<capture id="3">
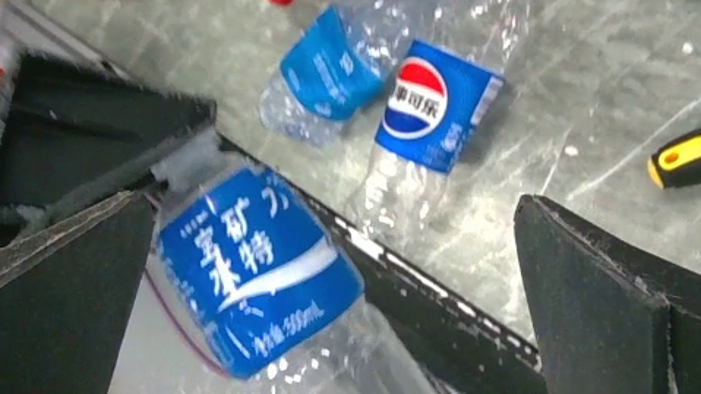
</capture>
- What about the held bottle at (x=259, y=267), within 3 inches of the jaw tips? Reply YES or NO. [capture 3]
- NO
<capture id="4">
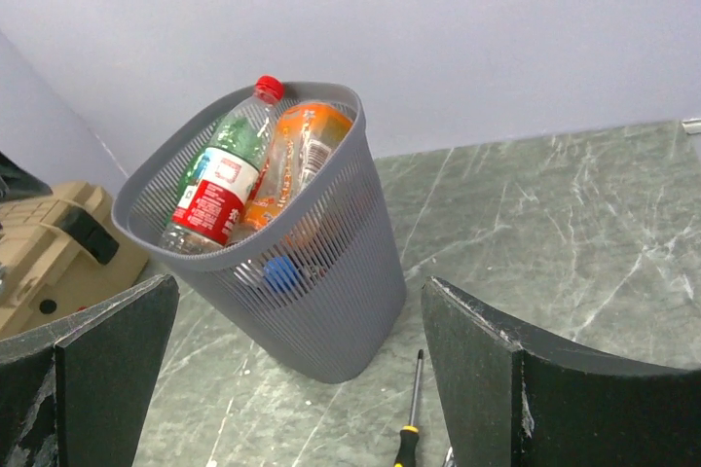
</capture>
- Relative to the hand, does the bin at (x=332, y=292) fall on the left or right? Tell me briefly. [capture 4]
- The bin at (x=332, y=292)? right.
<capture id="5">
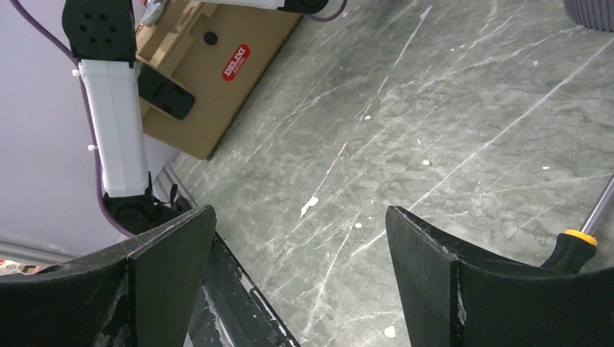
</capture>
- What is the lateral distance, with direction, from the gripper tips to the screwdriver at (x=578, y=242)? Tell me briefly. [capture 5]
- About 6.8 inches right.
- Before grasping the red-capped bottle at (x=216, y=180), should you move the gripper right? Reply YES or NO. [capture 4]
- NO
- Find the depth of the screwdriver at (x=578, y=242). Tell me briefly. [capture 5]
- Looks like 7.7 inches.
